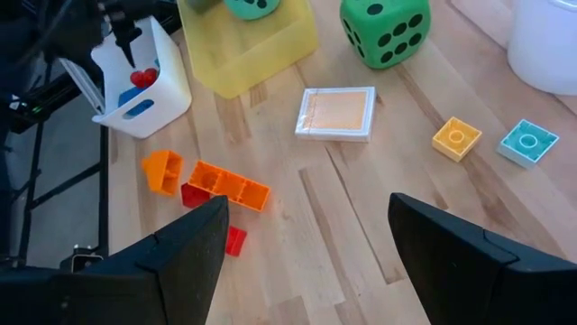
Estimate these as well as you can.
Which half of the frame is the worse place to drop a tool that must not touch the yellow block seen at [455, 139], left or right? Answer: right
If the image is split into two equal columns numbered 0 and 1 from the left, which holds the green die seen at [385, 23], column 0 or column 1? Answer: column 1
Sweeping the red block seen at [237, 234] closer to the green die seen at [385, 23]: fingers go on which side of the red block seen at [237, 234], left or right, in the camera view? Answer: left
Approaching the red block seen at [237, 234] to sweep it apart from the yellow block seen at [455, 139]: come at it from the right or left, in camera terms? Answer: right
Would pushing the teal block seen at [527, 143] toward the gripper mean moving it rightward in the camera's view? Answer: no
